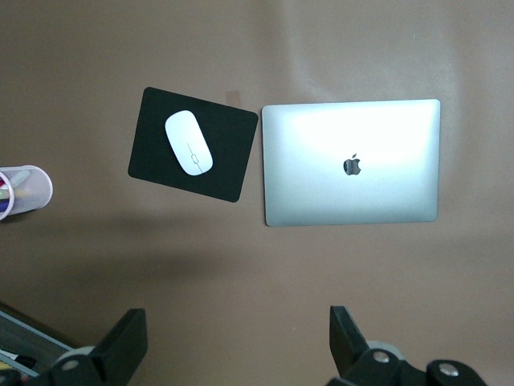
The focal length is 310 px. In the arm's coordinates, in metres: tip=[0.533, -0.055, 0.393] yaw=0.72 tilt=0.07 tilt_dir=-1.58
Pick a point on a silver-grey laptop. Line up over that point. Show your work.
Silver-grey laptop: pixel (351, 162)
Spot straight below the gripper: (263, 200)
Error right in the image ≈ 0.153 m
Error up in the image ≈ 0.065 m
Image right, in the arm's axes = (cos(yaw), sin(yaw)) = (cos(0.72), sin(0.72)) = (0.752, 0.659)
Image up, in the arm's axes = (-sin(yaw), cos(yaw)) = (-0.659, 0.752)
Move = error right × image right + error up × image up = 0.153 × (0.752, 0.659) + 0.065 × (-0.659, 0.752) = (0.072, 0.150) m
Target = tip + move = (0.533, -0.055) + (0.072, 0.150) = (0.605, 0.095) m
Distance to move = √(0.072² + 0.150²) = 0.166 m
Lined up to begin with (within 0.02 m)? 0.166 ≥ 0.02, so no
